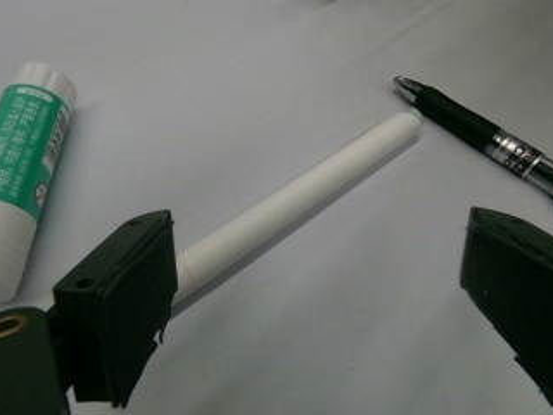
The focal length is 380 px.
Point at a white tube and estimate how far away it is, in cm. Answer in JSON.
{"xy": [228, 244], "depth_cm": 12.7}
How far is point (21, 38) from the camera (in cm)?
20.9
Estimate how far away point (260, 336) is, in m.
0.119
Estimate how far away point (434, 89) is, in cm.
17.3
